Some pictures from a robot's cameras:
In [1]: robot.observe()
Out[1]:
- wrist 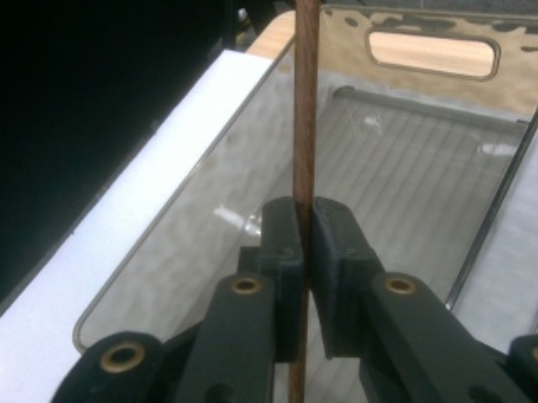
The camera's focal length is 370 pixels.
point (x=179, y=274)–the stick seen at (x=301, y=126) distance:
183 mm
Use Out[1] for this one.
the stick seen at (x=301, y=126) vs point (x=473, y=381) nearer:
point (x=473, y=381)
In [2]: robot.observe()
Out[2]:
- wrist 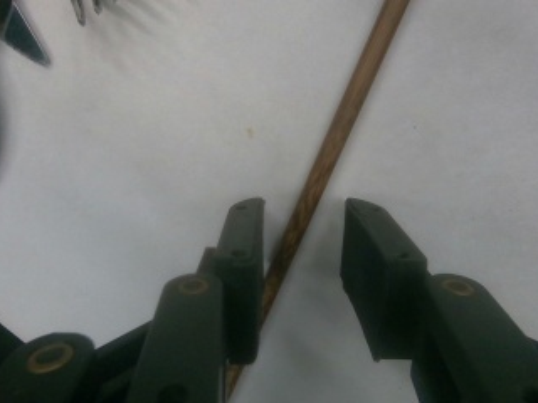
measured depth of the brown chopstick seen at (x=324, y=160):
111 mm
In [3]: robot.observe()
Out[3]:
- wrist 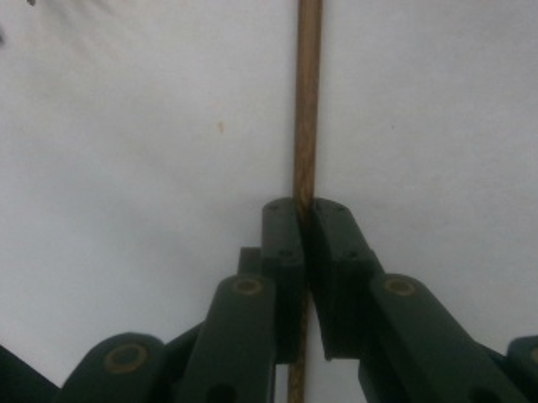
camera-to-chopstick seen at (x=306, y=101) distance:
102 mm
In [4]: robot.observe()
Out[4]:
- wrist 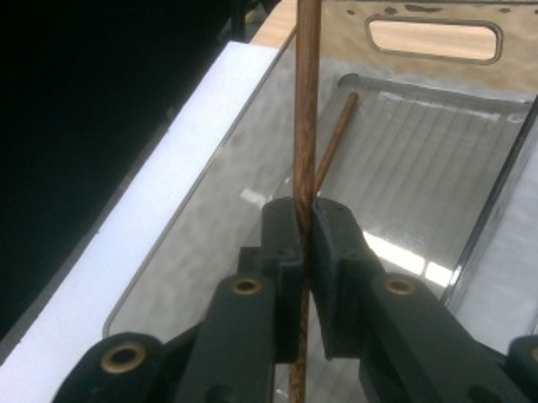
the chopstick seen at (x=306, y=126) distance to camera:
83 mm
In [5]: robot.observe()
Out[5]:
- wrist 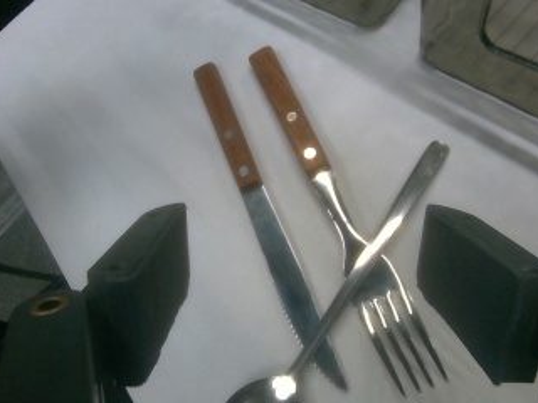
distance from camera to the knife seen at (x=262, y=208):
196 mm
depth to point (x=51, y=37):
324 mm
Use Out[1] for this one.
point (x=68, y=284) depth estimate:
314 mm
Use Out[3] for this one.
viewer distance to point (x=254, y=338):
54 mm
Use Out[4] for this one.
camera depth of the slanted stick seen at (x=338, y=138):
272 mm
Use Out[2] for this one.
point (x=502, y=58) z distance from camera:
102 mm
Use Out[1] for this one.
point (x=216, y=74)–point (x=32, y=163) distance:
197 mm
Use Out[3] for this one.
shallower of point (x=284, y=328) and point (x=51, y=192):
point (x=284, y=328)
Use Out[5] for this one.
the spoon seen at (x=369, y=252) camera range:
173 mm
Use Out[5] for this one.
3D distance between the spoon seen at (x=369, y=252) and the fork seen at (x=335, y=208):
27 mm
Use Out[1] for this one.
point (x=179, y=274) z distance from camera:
239 mm
